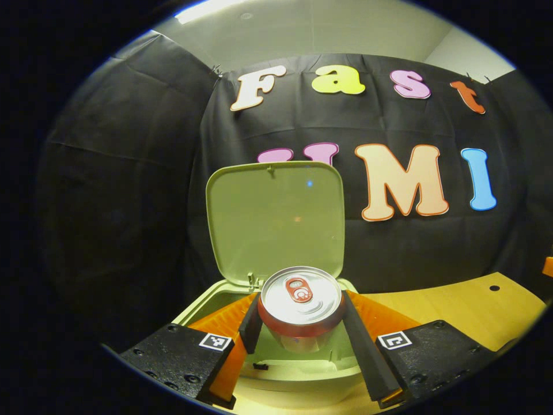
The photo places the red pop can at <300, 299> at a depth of 112 mm.
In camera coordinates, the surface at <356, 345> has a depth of 69 mm.
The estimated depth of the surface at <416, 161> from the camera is 491 mm.
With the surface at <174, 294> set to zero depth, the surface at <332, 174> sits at -390 mm.
